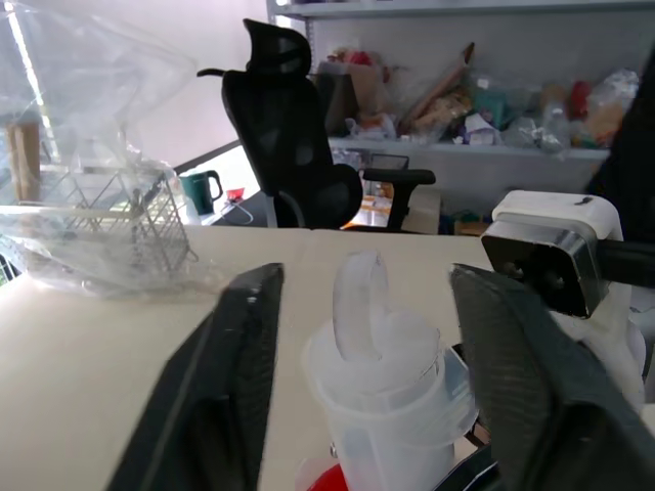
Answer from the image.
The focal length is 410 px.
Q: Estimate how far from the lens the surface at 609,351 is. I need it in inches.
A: I'd say 6.6 inches.
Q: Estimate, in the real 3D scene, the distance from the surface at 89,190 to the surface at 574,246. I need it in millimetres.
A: The distance is about 420 millimetres.
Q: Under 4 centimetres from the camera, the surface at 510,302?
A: no
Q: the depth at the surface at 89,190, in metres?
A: The camera is 0.402 metres from the surface at 89,190.
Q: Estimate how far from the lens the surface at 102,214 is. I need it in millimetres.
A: Approximately 416 millimetres.
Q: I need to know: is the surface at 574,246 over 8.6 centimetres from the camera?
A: yes
